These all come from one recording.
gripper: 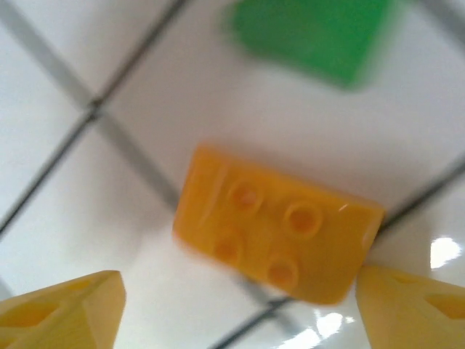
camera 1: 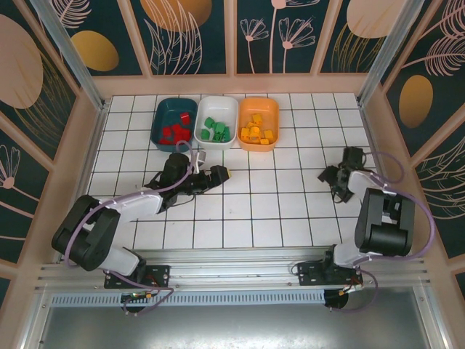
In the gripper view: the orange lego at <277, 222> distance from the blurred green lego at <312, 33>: 5 centimetres
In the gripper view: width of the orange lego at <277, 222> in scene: 3 centimetres
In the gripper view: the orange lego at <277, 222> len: 6 centimetres
